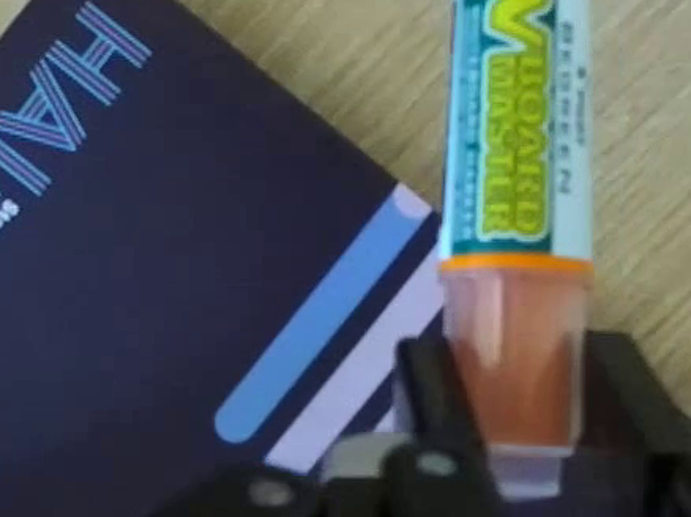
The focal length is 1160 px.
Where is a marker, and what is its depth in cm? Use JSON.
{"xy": [515, 191], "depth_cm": 16.4}
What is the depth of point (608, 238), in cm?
24.5
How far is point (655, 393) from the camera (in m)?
0.15
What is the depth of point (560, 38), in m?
0.17
